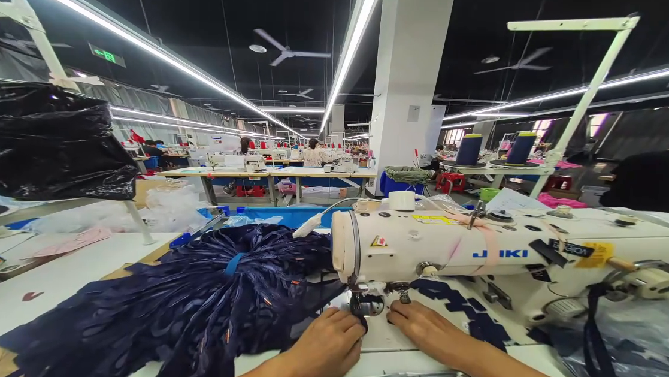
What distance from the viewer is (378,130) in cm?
269.4

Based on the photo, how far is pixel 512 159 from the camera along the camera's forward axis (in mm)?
554

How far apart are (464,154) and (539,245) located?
0.389 m

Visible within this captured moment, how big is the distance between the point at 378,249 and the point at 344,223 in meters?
0.058

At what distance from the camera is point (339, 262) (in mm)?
232

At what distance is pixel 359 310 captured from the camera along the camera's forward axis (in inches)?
12.98

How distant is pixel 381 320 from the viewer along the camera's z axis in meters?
0.302

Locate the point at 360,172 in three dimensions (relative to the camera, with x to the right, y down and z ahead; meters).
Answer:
(0.278, -0.224, 2.112)

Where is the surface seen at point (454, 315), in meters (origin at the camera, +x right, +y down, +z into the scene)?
(0.214, 0.299, 0.318)

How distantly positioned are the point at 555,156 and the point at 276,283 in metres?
0.831

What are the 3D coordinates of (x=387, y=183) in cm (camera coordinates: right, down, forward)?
(78.0, -9.1, 282.2)

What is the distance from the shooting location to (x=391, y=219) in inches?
10.06

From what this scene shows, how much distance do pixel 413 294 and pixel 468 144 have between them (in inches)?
20.13

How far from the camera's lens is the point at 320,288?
0.374m

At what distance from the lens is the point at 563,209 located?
0.966 ft

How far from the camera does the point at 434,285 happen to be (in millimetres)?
388

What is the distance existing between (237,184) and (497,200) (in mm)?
3564

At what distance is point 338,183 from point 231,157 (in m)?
1.260
